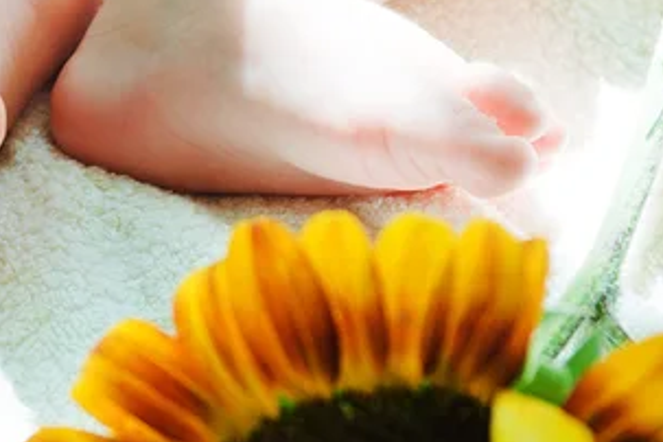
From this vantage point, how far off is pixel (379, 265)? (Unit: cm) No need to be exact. About 32 centimetres from the camera.
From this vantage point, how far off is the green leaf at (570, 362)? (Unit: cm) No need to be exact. About 32 centimetres from the camera.
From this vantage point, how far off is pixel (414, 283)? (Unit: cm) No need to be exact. About 32 centimetres from the camera.
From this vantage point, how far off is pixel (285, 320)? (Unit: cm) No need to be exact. About 33 centimetres from the camera.
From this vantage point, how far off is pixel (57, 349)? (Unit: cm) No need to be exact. About 48 centimetres from the camera.
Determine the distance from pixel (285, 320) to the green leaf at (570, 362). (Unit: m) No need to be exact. roughly 0.05 metres
